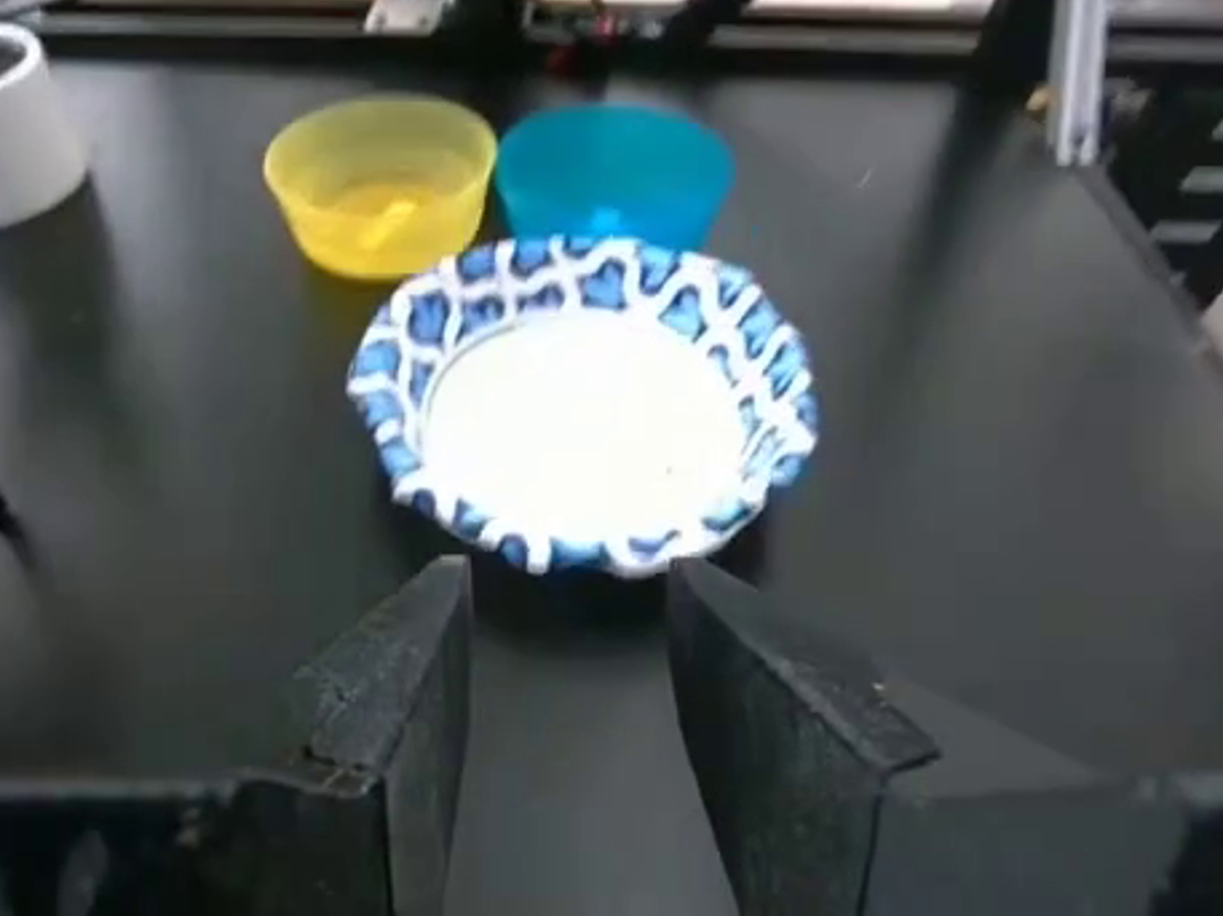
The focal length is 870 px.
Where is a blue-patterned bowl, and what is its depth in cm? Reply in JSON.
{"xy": [582, 395], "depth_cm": 37.5}
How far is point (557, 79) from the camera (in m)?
0.59
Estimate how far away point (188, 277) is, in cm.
44.7
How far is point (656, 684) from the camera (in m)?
0.29
